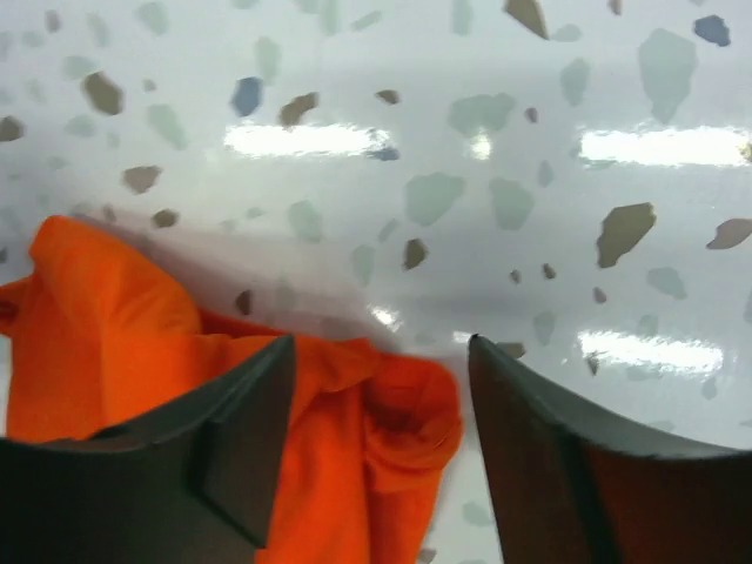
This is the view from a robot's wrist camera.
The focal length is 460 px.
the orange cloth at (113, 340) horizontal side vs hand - left
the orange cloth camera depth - 16 cm
